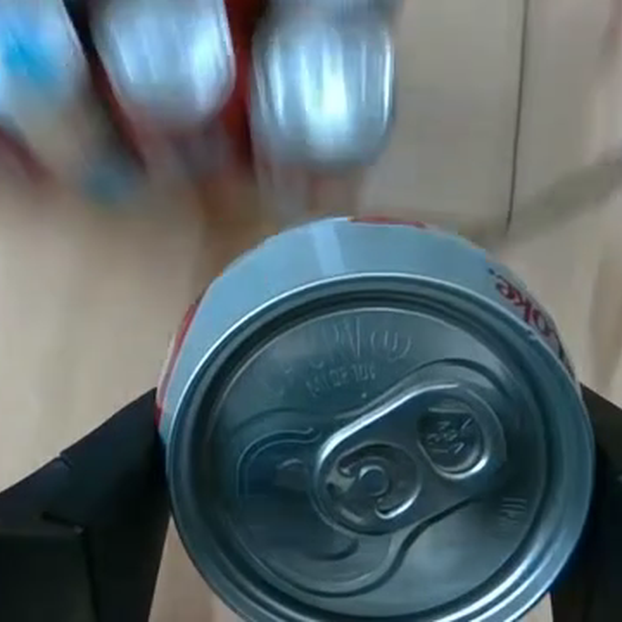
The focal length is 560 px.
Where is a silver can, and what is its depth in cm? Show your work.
Pixel: (375, 429)
Opposite edges: (159, 418), (586, 418)
Apparent size = 586 − 159 = 427 px
Real size ≈ 5.7 cm
Distance from the camera = focal length × real size / apparent size = 560 × 5.7 / 427 = 7.5 cm
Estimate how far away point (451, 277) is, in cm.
7.6
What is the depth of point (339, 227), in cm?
8.5
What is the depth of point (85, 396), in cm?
37.9
